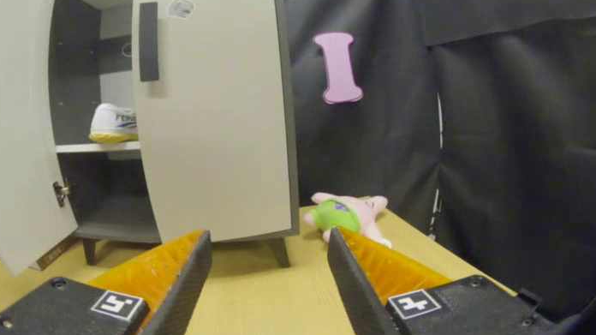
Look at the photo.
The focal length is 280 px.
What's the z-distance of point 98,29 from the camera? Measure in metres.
0.543 metres
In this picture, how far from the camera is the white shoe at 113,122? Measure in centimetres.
40.4 centimetres
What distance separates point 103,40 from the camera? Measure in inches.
22.1 inches
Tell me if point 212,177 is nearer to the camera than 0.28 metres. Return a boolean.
False
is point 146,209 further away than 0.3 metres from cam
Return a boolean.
True
